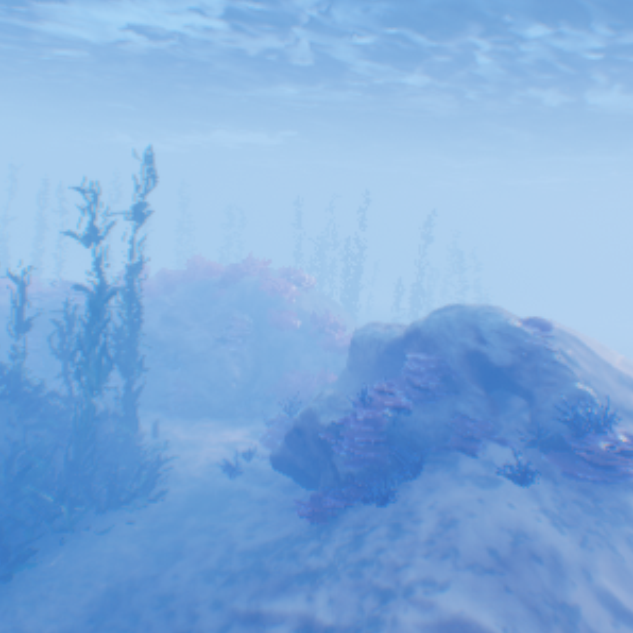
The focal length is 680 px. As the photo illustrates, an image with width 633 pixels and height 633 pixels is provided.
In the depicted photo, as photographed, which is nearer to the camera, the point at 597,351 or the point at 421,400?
the point at 421,400

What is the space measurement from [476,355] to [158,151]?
63962 mm

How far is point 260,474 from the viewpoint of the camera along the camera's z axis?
1600 centimetres

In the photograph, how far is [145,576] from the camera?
39.3 feet

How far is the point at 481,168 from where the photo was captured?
198ft

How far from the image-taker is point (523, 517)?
1060 centimetres

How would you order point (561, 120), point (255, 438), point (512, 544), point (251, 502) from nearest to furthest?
point (512, 544) → point (251, 502) → point (255, 438) → point (561, 120)

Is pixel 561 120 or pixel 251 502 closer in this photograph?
pixel 251 502

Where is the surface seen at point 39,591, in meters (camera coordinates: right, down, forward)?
(-4.54, 4.43, 11.79)

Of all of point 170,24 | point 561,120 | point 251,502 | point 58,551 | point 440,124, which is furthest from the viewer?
point 440,124

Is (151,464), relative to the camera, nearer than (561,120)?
Yes

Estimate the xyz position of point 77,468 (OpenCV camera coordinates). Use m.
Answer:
(-4.94, 3.05, 14.58)

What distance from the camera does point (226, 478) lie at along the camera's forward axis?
15.8m

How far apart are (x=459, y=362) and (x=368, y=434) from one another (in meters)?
2.45

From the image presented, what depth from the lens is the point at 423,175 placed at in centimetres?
7133

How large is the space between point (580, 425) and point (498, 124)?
29.0 metres

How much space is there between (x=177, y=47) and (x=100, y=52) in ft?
13.5

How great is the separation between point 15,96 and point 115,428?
33.1 meters

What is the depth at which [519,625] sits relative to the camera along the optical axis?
926 centimetres

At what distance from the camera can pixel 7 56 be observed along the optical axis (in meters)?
30.3

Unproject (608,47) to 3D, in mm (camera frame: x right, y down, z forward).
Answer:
(9481, -8772, 21073)

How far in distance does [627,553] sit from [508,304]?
60.7m

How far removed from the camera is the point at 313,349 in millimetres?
23704
